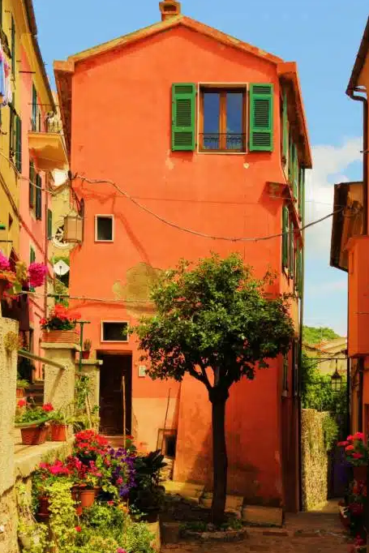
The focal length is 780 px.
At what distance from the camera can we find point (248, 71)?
19444 mm

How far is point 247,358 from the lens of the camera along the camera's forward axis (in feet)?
47.1

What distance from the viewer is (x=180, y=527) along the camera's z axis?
47.3ft

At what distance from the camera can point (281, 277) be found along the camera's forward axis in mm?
19936

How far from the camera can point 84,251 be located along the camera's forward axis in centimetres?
1907

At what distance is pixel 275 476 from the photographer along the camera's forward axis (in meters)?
17.9

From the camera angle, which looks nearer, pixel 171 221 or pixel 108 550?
pixel 108 550

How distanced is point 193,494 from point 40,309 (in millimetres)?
9617

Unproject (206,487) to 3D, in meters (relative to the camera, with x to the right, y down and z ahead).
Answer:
(0.49, 4.79, 17.49)

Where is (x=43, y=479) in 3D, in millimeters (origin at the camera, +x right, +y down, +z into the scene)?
(-1327, 1912, 7359)

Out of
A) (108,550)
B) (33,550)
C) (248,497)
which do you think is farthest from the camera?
(248,497)

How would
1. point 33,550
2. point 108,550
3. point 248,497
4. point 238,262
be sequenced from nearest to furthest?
point 33,550 → point 108,550 → point 238,262 → point 248,497

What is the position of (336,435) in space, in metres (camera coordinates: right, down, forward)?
(5.50, 5.72, 27.72)

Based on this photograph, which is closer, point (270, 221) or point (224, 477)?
point (224, 477)

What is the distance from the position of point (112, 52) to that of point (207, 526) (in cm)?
1161

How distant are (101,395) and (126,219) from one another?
4.31 metres

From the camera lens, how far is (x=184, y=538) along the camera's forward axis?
14.2 m

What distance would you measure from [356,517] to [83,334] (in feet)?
30.9

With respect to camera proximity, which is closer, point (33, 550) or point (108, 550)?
point (33, 550)

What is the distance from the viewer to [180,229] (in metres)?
19.1

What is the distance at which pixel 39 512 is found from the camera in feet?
23.3

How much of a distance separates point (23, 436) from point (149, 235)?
438 inches

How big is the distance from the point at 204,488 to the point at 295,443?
624 cm
